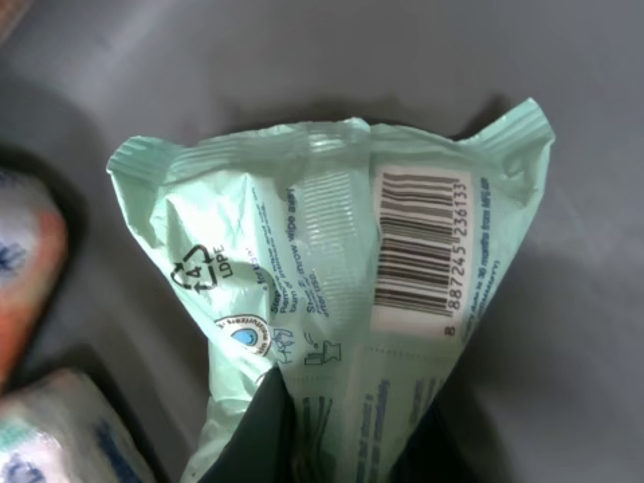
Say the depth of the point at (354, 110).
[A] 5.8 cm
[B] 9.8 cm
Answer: B
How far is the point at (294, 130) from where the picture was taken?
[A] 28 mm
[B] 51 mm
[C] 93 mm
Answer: C
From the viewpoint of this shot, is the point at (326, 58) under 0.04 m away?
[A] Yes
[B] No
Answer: B
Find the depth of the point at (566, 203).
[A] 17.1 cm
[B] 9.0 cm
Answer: B
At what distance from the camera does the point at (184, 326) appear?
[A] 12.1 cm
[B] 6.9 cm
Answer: A
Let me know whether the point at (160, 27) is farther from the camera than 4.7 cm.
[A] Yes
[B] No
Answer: A
